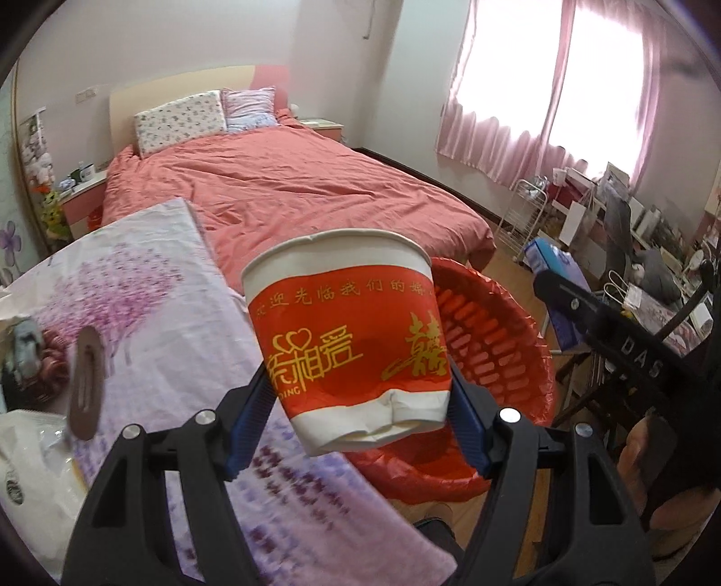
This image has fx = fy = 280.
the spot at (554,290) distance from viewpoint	12.4 centimeters.
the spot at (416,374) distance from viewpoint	9.4 centimeters.
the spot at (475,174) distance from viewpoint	216.4 centimeters.
